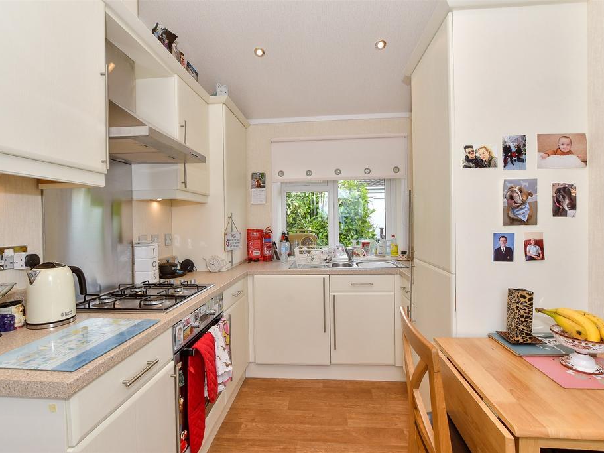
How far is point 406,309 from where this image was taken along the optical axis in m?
2.21

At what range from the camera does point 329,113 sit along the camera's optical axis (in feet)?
9.84

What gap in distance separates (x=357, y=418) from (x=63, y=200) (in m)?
2.16

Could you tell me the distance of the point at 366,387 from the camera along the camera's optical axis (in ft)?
7.93

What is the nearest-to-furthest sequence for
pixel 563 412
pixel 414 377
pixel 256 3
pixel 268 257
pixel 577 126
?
pixel 563 412 < pixel 414 377 < pixel 577 126 < pixel 256 3 < pixel 268 257

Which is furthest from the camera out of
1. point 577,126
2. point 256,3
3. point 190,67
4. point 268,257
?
point 268,257

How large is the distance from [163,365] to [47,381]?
512mm

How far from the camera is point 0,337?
3.45ft

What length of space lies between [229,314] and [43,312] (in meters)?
1.10

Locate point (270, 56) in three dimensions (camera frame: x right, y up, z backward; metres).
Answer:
(-0.23, 1.25, -2.22)

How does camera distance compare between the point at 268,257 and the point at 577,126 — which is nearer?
the point at 577,126

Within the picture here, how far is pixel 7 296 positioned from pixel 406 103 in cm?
303

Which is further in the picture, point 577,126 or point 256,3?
point 256,3

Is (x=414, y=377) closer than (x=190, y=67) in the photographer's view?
Yes

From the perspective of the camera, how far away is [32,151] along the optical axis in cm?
99

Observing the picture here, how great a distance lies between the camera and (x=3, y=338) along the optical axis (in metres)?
1.05

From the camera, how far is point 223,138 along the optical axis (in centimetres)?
247

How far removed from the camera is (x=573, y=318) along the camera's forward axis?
102 centimetres

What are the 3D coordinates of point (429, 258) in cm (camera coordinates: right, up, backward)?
(70, -18, -164)

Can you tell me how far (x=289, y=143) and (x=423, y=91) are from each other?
1.63 metres

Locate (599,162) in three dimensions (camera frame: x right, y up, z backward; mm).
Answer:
(1258, 273, -1257)

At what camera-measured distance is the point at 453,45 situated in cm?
133

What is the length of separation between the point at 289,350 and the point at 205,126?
193cm
